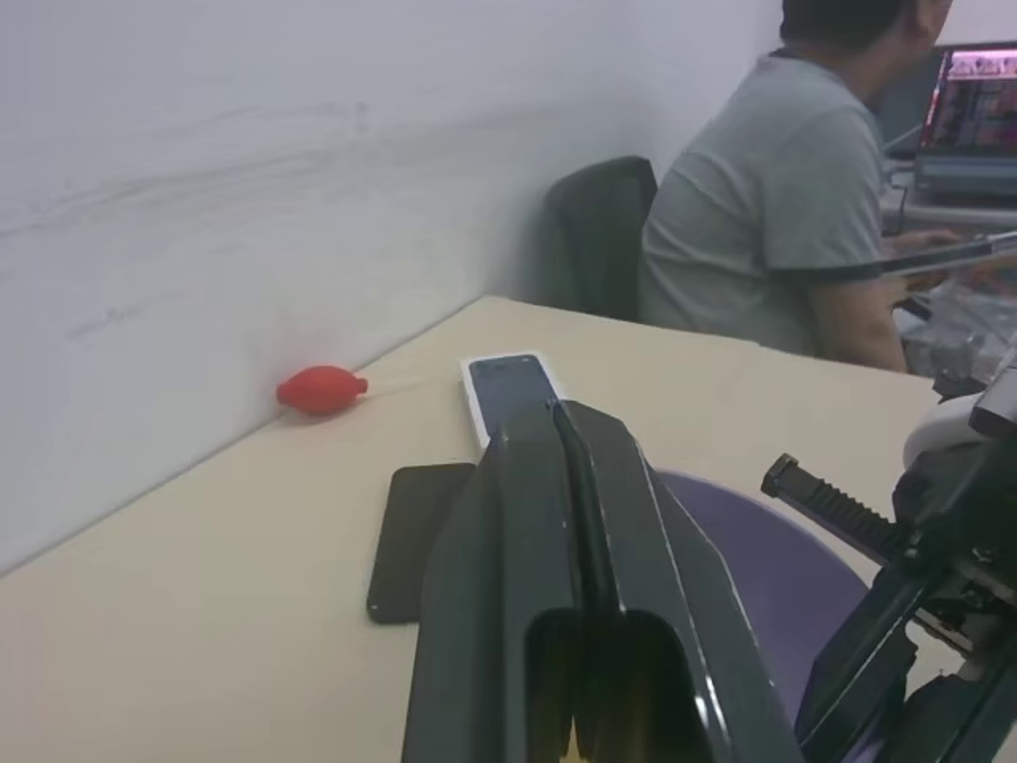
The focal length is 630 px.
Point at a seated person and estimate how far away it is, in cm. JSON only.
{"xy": [779, 205], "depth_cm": 82.1}
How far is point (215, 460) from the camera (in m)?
0.561
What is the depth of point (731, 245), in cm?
87.3
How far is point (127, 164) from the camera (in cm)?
46.8
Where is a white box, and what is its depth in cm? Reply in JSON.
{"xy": [512, 395], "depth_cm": 61.2}
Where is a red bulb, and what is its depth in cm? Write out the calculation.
Position in the image: (320, 388)
Edges: (277, 391), (366, 391)
Size in the image = 366 - 277 = 89 px
Actual size ≈ 8.5 cm
Distance = focal length · actual size / size in the image = 630 · 8.5 / 89 = 60.2 cm
